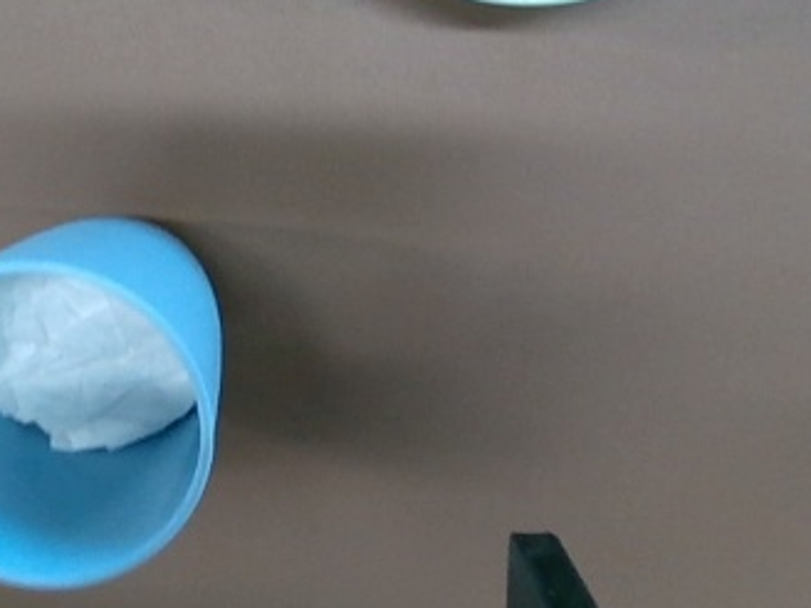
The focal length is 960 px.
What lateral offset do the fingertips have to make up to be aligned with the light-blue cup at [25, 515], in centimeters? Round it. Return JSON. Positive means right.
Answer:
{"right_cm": -6}
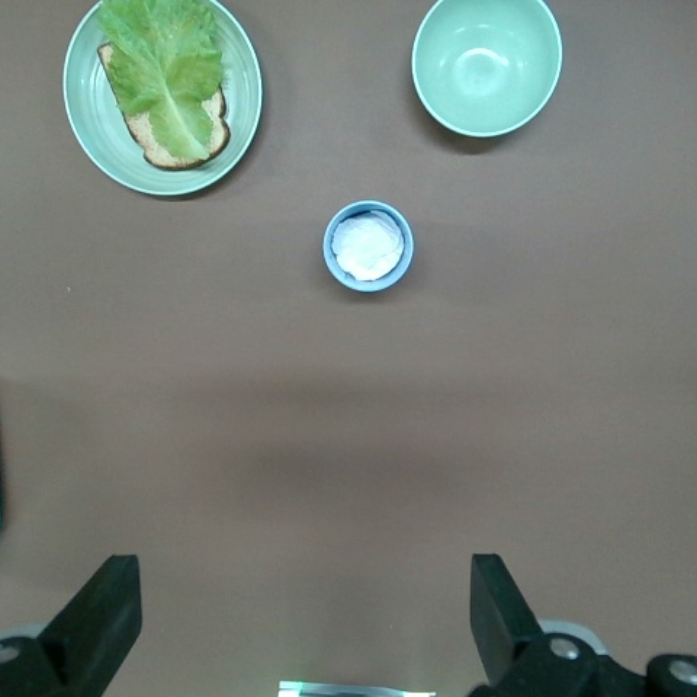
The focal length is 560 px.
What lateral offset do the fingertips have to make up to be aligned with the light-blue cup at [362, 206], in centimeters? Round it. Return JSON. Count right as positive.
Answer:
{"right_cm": 3}
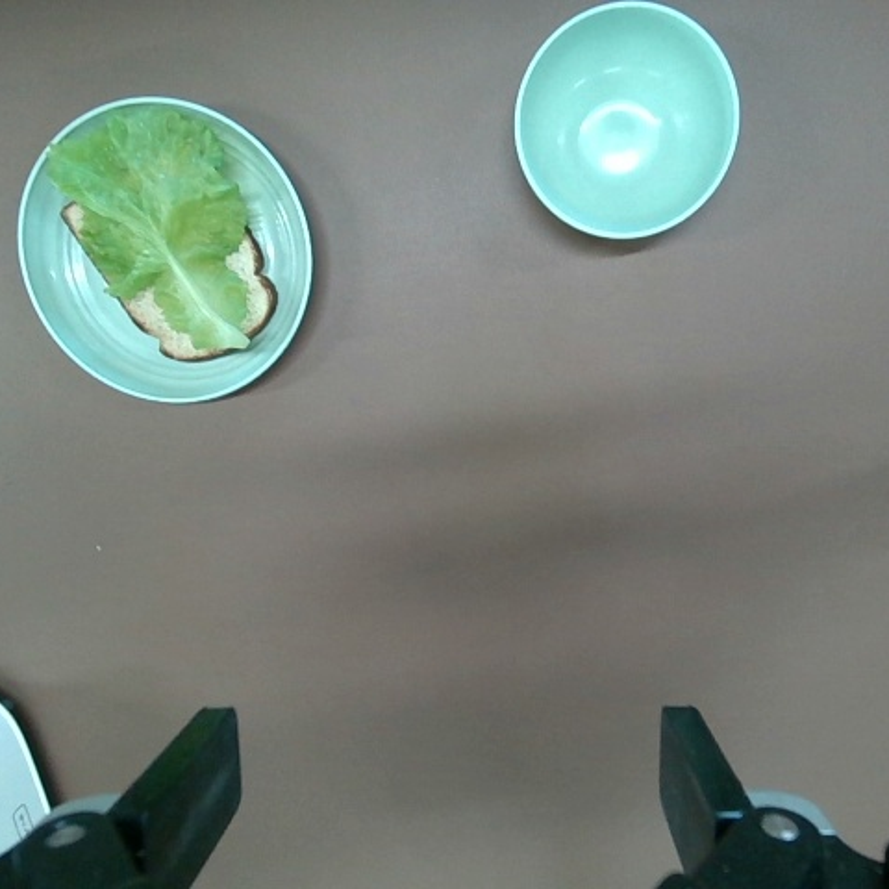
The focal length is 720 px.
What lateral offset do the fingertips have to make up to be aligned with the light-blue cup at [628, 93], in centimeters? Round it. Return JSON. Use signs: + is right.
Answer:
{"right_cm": 10}
